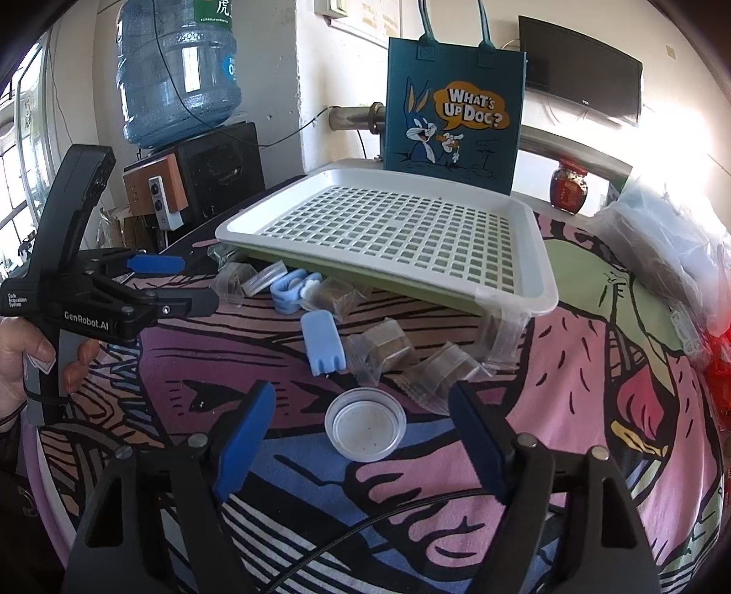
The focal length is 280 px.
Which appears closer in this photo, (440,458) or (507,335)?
(440,458)

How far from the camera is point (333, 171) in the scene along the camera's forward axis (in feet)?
1.331

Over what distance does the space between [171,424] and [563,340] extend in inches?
11.44

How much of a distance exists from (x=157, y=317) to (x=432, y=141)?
51.9cm

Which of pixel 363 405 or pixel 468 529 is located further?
pixel 363 405

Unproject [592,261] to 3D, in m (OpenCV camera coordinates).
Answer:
(0.307, -0.063, 0.277)

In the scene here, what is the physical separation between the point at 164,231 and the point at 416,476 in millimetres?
629

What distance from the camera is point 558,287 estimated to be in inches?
9.31

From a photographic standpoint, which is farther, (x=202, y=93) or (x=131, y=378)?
(x=202, y=93)

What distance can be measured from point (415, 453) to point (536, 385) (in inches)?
3.77

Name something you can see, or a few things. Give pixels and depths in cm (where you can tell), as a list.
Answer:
- small clear lid [366,427]
- patterned counter [571,402]: 14.2 cm
- pale blue clip [322,343]: 15.7 cm

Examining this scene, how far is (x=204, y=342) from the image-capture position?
18.9 cm

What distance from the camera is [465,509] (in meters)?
0.104

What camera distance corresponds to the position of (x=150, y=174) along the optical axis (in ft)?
1.150

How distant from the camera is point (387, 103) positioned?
421 mm

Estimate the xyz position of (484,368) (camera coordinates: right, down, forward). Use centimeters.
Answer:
(7.3, 3.6, 15.5)

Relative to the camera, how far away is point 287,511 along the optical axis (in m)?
0.106

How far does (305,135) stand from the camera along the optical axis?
0.516 meters
